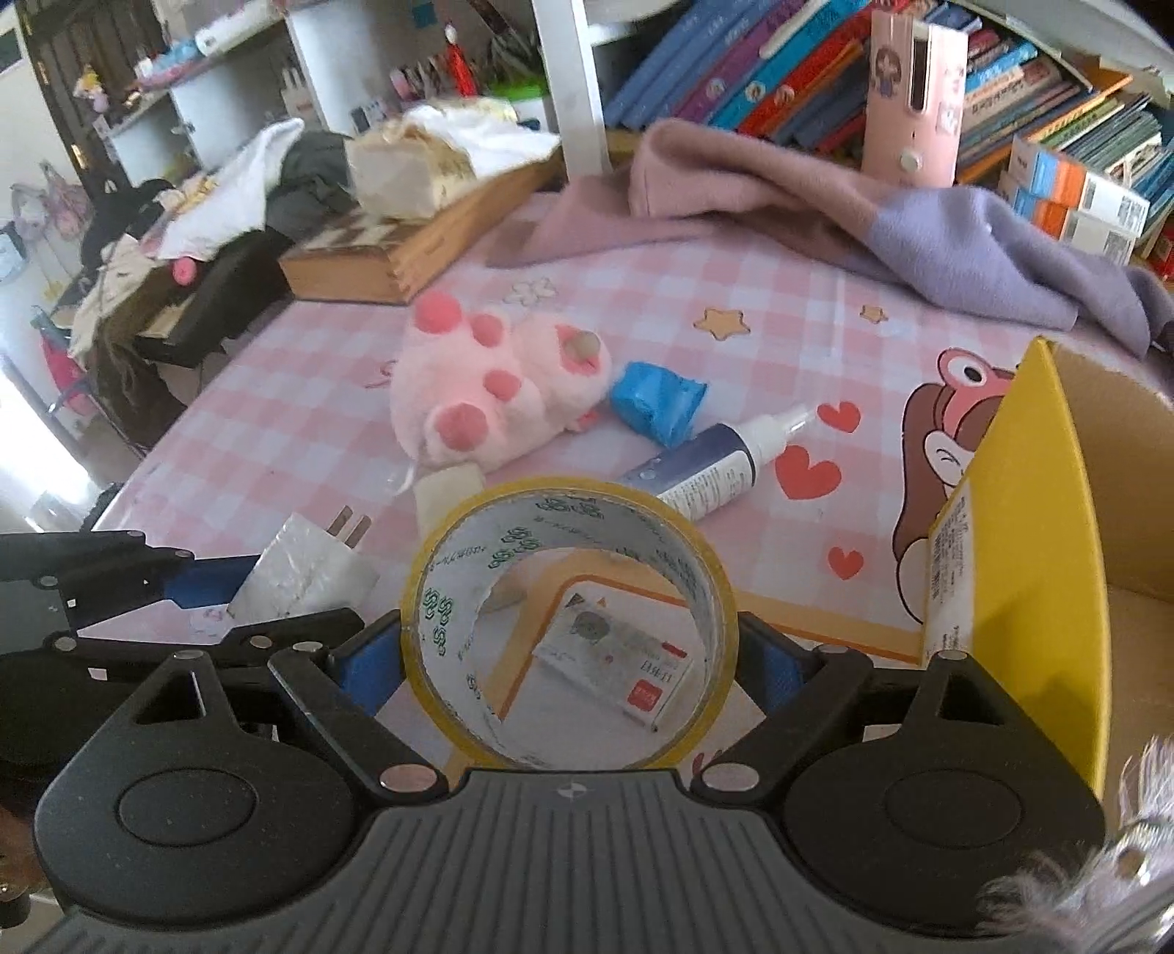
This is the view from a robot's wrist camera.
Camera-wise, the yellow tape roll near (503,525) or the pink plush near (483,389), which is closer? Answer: The yellow tape roll.
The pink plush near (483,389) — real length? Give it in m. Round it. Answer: 0.10 m.
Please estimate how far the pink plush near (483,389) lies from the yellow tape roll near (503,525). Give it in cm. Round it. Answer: 10 cm.
